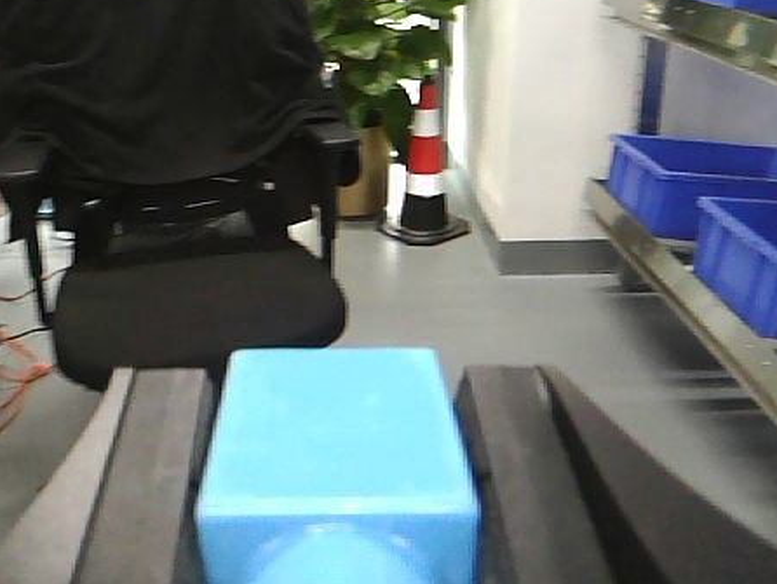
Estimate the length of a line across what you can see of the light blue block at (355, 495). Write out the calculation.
True size: about 2.7 cm
Opposite edges: (199, 495), (474, 495)
Size in pixels = 474 - 199 = 275 px
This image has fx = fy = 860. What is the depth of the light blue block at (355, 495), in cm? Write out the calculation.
Depth = focal length * true size / size in pixels = 860 * 2.7 / 275 = 8.4 cm
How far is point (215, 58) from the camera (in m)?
1.70
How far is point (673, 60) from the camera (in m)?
2.21
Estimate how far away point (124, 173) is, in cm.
165.9
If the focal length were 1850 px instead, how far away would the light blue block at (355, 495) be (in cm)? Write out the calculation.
Depth = focal length * true size / size in pixels = 1850 * 2.7 / 275 = 18.2 cm
